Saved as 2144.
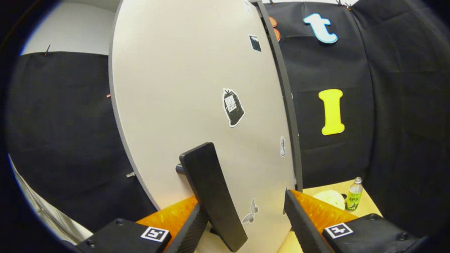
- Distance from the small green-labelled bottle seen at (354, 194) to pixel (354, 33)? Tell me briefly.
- Around 1.067 meters, point to point.
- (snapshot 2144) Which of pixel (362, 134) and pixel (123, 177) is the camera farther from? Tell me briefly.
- Looks like pixel (123, 177).
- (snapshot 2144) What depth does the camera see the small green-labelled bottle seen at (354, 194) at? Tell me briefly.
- Approximately 0.425 meters.
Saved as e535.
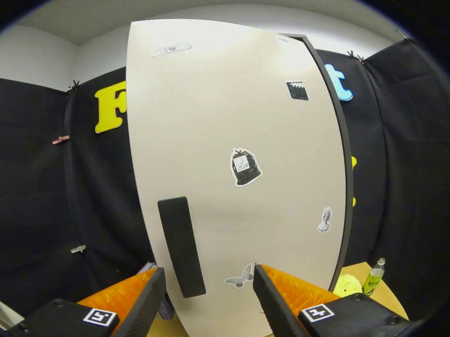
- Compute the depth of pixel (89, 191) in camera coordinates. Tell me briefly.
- Somewhere near 0.800 meters.
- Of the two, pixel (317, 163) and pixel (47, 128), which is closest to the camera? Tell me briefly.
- Pixel (317, 163), by the look of it.
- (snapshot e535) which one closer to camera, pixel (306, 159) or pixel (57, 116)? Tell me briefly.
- Going with pixel (306, 159).
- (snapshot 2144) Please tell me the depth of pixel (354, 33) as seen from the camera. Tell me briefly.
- It's roughly 0.623 meters from the lens.
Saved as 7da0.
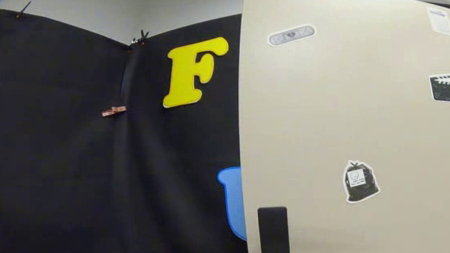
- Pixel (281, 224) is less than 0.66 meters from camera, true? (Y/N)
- Y
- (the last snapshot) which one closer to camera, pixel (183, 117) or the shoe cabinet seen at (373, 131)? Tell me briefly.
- The shoe cabinet seen at (373, 131) is closest.
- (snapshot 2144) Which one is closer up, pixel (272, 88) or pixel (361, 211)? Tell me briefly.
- I'd say pixel (272, 88).
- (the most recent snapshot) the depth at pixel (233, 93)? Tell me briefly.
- Close to 0.921 meters.
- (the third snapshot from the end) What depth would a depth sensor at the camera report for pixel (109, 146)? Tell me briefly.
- Looks like 0.937 meters.
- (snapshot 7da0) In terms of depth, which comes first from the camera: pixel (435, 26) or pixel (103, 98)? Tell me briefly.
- That would be pixel (435, 26).
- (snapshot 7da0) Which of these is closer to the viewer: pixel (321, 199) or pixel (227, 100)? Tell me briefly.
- Pixel (321, 199) sits closer.
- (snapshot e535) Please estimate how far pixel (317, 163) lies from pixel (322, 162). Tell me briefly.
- It comes to 0.013 meters.
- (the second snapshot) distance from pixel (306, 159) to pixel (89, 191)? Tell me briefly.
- ~0.964 meters
